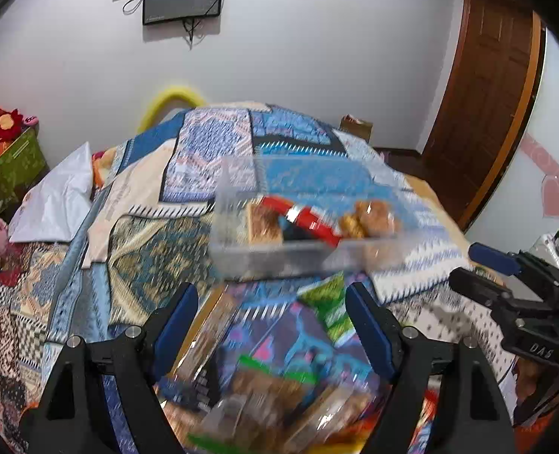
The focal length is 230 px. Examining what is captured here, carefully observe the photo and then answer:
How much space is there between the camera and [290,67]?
3.647ft

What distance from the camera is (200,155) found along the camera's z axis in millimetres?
407

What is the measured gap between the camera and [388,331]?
7.3cm

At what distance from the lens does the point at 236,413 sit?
128 mm

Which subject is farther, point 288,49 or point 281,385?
point 288,49

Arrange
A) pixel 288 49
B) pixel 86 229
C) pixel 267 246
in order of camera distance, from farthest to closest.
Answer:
pixel 288 49 > pixel 86 229 > pixel 267 246

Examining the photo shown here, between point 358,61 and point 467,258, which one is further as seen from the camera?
point 358,61

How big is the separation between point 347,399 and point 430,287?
0.197 m

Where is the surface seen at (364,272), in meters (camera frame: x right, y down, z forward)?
(0.112, 0.059, 0.283)

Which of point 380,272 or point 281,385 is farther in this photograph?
point 380,272

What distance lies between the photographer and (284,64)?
1091 mm

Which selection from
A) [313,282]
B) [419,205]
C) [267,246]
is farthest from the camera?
[419,205]

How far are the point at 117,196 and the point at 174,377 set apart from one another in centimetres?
33.5

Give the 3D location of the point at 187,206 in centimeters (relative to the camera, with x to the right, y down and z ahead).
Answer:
(-14.9, -3.4, 35.2)

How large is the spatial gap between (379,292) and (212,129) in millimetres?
439

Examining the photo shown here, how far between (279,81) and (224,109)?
87.9 centimetres

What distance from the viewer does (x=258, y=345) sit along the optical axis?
0.212 m

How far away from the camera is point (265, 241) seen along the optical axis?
24.2 cm

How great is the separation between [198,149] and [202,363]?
373 mm

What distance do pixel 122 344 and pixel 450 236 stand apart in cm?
48.3

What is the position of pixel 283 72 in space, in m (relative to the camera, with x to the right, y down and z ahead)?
(0.031, -0.903, 1.126)

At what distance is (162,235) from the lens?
31.2cm

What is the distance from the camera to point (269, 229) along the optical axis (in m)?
0.253
